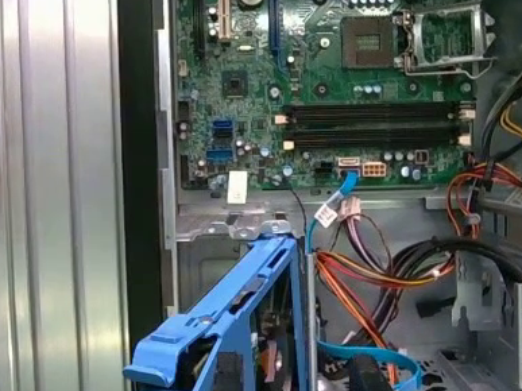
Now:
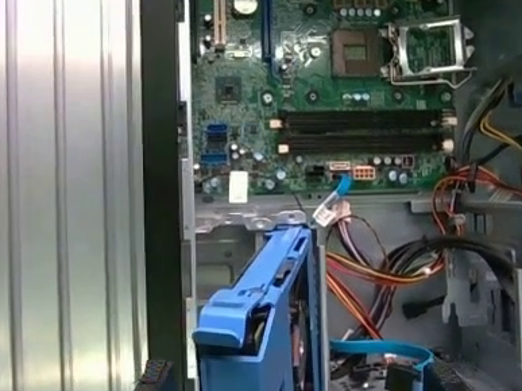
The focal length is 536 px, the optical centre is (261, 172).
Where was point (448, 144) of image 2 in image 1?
[465, 140]
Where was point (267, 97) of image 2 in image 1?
[274, 91]
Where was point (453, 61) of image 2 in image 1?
[473, 49]
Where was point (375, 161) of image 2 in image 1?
[386, 156]
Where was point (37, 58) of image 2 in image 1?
[48, 55]
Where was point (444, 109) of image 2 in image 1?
[462, 101]
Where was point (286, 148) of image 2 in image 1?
[292, 145]
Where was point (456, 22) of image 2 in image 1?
[476, 7]
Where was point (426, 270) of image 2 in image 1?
[435, 272]
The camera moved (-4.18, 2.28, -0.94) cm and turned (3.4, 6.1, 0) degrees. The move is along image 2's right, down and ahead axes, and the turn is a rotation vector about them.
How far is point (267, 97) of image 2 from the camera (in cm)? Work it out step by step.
Match in image 1: (274, 91)
Lens distortion: small
With the camera's turn undone = (274, 91) rotated by (-3.4, -6.1, 0) degrees = (217, 123)
Disparity in x = 217 − 267 = -50 px
Pixels from centre = 217 − 261 = -44 px
Depth = (focal length × move right − pixels from centre × move ahead) / disparity = (536 × (-4.18) − (-44) × (-0.94)) / (-50) = (-2240.48 − 41.36) / (-50) = -2281.84 / (-50) = 45.6 cm
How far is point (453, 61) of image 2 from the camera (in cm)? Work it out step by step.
Match in image 1: (473, 49)
Lens distortion: small
With the camera's turn undone = (473, 49) rotated by (-3.4, -6.1, 0) degrees = (407, 86)
Disparity in x = 407 − 453 = -46 px
Pixels from centre = 407 − 261 = 146 px
Depth = (focal length × move right − pixels from centre × move ahead) / disparity = (536 × (-4.18) − 146 × (-0.94)) / (-46) = (-2240.48 − (-137.24)) / (-46) = -2103.24 / (-46) = 45.7 cm
